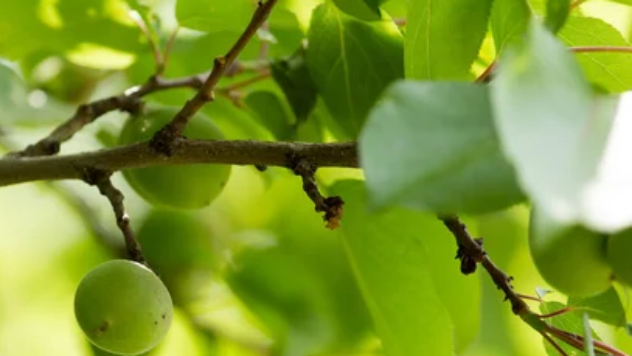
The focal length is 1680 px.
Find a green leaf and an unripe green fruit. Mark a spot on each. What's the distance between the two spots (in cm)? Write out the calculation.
Green leaf: at (401, 296), depth ≈ 48.9 cm
Unripe green fruit: at (176, 178), depth ≈ 48.1 cm
Offset across the image ≈ 7.4 cm
Depth offset = 48.9 − 48.1 = 0.8 cm
Total distance = √(offset across the image² + depth offset²) = √(7.4² + 0.8²) = 7.4 cm
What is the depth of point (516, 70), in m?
0.328
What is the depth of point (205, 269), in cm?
70.4
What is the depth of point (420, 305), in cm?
48.3
